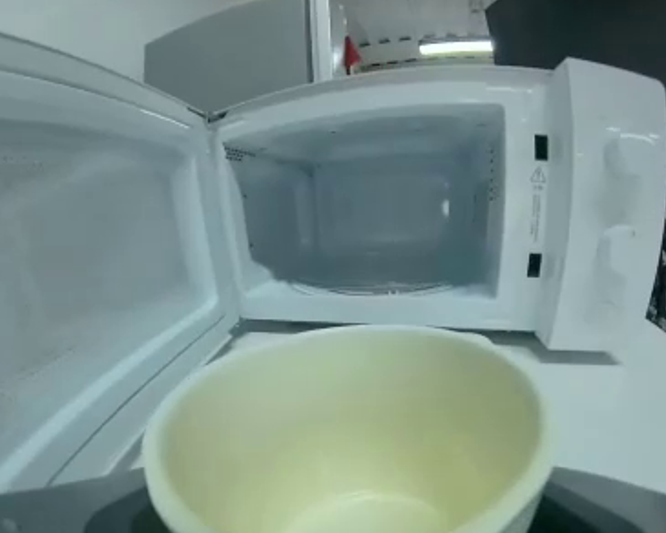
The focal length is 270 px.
Is point (x=269, y=110) more in the foreground than point (x=156, y=278)?
no
How much distance lies between point (x=106, y=282) and point (x=154, y=156), point to point? Round it.
approx. 0.12 m
How far is point (x=615, y=355) from where the picture was taken? Round it.
approx. 0.18 m
I need the actual distance from point (x=179, y=192) to point (x=615, y=355), not the on-screen one. Round it.
approx. 0.46 m
Compare the depth of point (x=106, y=282) and point (x=179, y=192). Which is farther?
point (x=179, y=192)
